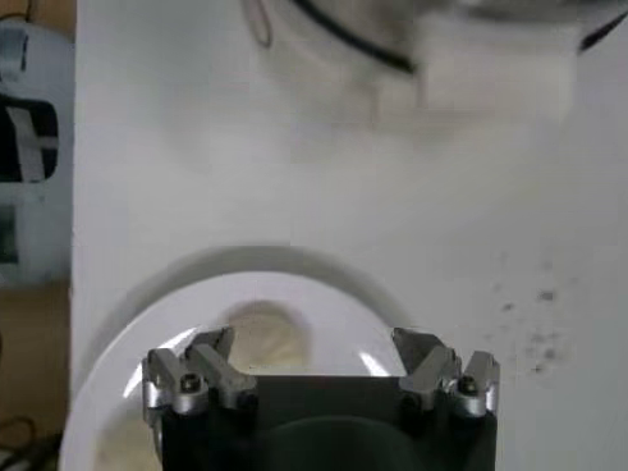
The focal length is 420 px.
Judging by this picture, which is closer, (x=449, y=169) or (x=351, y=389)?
(x=351, y=389)

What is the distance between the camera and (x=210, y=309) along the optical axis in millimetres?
355

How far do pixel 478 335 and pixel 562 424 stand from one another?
4.54 inches

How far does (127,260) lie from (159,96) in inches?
6.08

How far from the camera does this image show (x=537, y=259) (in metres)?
0.412

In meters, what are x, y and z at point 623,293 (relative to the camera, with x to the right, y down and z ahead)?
(0.301, 0.057, 0.418)

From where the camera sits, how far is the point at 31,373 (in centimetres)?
100.6

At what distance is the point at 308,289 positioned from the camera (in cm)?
36.1

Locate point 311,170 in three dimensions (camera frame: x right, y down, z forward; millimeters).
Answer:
(-3, -61, 395)

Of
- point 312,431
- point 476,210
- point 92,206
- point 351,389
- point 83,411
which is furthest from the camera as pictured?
point 476,210

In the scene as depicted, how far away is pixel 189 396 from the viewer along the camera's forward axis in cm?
14.1

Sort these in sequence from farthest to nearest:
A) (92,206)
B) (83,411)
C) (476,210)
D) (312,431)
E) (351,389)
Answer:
(476,210) > (92,206) > (83,411) > (351,389) > (312,431)

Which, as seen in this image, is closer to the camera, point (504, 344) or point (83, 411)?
point (83, 411)

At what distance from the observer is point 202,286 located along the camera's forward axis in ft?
1.140

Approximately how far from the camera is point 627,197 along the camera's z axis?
42.6cm

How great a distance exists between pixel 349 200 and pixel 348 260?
5.6 cm

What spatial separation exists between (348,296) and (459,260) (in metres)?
0.120

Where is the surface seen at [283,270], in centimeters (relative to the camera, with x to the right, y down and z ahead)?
(-2.9, 3.2, 38.5)

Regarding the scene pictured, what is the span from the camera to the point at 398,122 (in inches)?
16.08

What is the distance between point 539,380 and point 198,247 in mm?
343

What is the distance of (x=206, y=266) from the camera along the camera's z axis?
37.7cm

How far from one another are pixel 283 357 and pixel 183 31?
0.318m

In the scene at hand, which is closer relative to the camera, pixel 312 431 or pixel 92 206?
pixel 312 431
